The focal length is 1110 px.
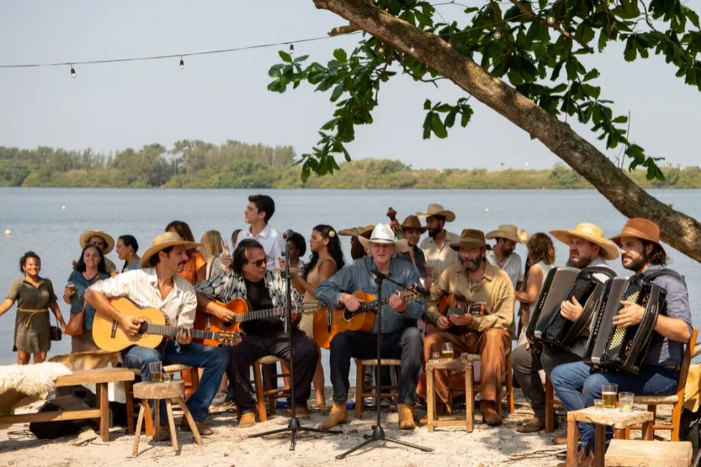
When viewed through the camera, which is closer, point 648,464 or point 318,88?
point 648,464

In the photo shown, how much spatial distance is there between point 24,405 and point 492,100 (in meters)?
3.99

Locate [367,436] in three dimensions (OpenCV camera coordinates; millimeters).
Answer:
(121, 1424, 7785)

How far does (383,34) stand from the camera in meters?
8.44

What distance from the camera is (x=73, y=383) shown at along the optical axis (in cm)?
777

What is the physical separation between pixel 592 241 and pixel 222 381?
383cm

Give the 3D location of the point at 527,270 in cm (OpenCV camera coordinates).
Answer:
(151, 32, 945)

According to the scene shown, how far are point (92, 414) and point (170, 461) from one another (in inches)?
35.4

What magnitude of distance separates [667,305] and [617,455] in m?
1.38

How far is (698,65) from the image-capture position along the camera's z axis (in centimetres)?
914

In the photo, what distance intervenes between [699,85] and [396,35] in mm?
2695

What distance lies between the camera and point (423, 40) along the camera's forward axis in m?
8.30

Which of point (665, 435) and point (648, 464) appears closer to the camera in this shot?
point (648, 464)

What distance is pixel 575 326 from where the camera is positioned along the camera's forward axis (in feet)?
23.1

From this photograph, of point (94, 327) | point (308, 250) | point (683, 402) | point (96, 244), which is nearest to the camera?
point (683, 402)

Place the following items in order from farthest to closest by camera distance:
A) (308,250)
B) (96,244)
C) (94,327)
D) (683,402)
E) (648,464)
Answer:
(308,250), (96,244), (94,327), (683,402), (648,464)

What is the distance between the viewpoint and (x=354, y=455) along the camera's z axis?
7.43 m

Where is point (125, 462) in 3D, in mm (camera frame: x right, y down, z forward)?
(-1495, 1519, 7371)

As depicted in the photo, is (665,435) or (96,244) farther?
(96,244)

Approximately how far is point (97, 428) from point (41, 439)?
16.0 inches

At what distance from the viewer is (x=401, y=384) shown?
834 centimetres

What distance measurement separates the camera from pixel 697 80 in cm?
915

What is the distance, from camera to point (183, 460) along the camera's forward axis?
739cm
